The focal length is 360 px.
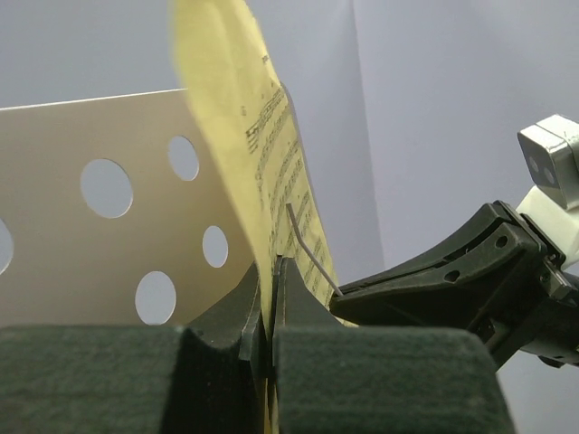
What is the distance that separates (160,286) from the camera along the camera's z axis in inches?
5.52

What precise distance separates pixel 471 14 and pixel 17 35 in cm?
59.8

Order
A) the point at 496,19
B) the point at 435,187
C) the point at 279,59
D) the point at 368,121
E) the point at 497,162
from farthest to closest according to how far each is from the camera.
the point at 368,121 > the point at 435,187 > the point at 279,59 > the point at 497,162 > the point at 496,19

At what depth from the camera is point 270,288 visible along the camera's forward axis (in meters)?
0.10

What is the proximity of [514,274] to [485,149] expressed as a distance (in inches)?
17.29

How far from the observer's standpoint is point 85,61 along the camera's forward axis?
17.57 inches

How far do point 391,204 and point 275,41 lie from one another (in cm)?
40.1

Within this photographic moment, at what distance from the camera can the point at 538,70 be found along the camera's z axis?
1.547 ft

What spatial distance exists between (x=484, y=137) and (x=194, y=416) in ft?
2.06

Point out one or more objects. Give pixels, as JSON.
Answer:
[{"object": "wire", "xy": [307, 249]}]

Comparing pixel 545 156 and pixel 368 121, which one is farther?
pixel 368 121

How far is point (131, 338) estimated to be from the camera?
0.109 ft

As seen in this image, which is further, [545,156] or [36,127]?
[545,156]

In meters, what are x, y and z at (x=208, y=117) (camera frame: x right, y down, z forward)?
(-0.022, -0.027, 0.091)

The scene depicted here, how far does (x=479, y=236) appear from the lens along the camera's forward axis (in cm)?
21.6

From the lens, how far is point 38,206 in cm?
9.7

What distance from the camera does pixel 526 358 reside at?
2.051 ft

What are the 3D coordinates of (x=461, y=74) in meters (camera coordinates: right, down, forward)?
(0.269, -0.234, 0.558)
